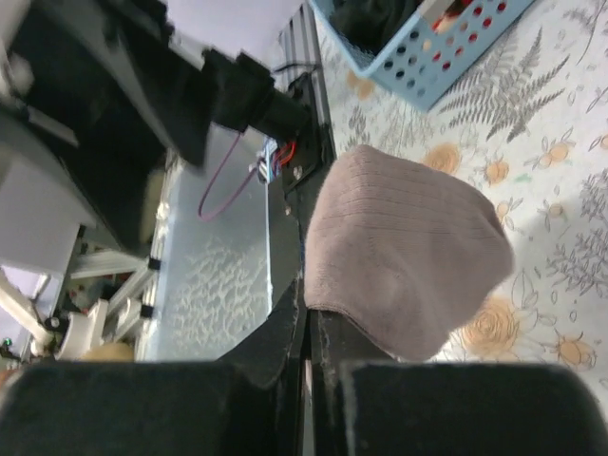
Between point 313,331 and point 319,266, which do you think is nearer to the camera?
point 313,331

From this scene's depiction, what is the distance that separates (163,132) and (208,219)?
1.791ft

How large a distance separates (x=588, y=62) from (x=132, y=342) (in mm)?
869

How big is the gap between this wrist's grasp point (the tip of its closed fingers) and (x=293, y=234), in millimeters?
350

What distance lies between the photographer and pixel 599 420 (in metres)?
0.031

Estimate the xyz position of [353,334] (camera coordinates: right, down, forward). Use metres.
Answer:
(0.011, 0.023, 0.089)

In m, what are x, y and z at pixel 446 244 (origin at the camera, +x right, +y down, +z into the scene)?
(0.056, 0.007, 0.160)

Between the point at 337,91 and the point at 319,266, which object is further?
the point at 337,91

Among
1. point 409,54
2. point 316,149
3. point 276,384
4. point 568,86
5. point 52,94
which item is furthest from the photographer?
point 316,149

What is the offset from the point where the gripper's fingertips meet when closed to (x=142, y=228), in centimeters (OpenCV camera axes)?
(-9.4, -2.0, 8.8)

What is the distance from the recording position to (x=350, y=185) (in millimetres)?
159

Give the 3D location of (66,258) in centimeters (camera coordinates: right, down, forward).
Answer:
(-123.9, 16.2, 215.8)

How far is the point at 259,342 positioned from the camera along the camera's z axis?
0.086 m

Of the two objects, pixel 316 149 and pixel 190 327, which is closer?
pixel 316 149

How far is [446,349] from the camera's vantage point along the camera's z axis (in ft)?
0.961

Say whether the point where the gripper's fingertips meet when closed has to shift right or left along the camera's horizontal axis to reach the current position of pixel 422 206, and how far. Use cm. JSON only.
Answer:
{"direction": "right", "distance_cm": 4.4}

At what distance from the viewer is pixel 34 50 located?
22.0 centimetres

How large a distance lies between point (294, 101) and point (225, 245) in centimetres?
24.4

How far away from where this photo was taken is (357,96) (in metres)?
0.496

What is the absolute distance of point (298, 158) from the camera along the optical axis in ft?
1.764

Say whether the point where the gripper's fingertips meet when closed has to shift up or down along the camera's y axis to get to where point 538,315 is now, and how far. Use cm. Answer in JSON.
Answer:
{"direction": "down", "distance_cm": 3.5}

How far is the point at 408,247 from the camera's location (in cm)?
14.8

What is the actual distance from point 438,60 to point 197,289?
1.620 ft

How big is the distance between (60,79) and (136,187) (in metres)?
0.071

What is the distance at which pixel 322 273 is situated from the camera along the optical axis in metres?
0.127

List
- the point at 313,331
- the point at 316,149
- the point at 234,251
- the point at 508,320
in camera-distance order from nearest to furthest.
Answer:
the point at 313,331 < the point at 508,320 < the point at 316,149 < the point at 234,251

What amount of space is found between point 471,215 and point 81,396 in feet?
0.531
